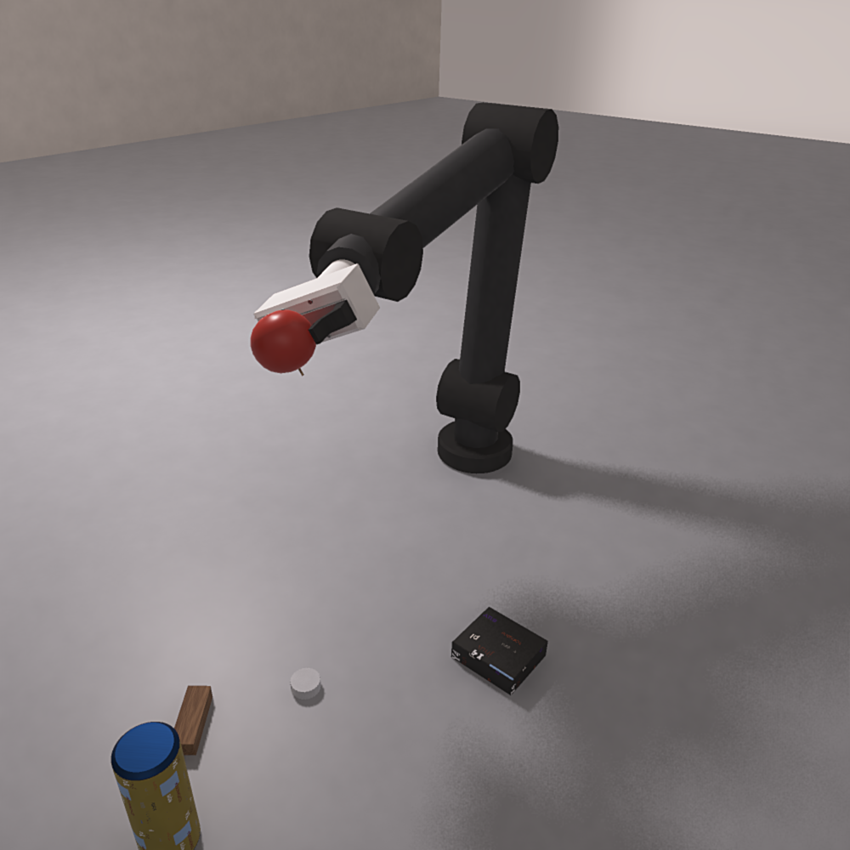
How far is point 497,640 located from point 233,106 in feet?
12.56

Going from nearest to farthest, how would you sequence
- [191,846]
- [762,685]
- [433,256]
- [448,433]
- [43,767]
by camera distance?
[191,846] < [43,767] < [762,685] < [448,433] < [433,256]

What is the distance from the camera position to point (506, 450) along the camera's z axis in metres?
1.17

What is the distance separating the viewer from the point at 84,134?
3313 mm

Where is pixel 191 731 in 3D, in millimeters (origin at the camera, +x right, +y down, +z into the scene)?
(-235, 309, 731)

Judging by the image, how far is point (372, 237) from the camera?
82.6 cm

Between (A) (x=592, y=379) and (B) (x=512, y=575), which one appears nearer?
(B) (x=512, y=575)

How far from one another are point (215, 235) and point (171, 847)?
1.93 m

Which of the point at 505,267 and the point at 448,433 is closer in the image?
the point at 505,267

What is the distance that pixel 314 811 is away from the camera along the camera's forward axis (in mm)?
681

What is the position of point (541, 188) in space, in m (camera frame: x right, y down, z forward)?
(0.463, -0.946, 2.894)

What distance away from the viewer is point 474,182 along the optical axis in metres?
0.92

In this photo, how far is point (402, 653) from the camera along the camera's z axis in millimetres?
846

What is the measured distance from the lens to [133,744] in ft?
1.93

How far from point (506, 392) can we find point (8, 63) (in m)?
2.97

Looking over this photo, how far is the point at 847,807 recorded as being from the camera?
0.70 m

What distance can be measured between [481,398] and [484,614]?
1.179 ft
